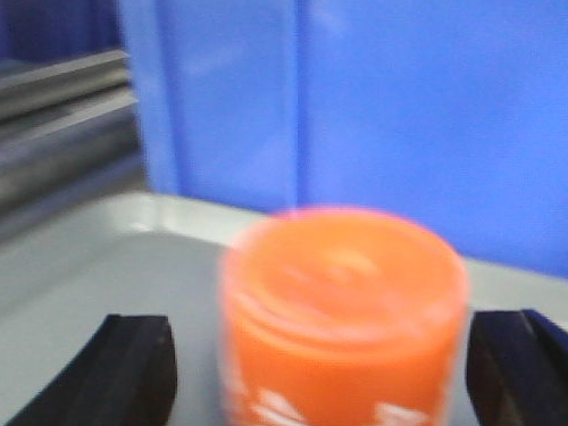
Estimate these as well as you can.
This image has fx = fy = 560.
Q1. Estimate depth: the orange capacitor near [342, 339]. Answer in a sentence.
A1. As far as I can tell, the orange capacitor near [342, 339] is 9.5 centimeters from the camera.

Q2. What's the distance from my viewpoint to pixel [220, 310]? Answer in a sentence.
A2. Pixel [220, 310] has a depth from the camera of 22.4 centimeters.

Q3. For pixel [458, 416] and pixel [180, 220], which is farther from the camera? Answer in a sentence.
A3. Comparing pixel [458, 416] with pixel [180, 220], the object at greater depth is pixel [180, 220].

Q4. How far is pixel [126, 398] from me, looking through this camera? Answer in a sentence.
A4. From where the picture was taken, pixel [126, 398] is about 8.4 centimeters away.

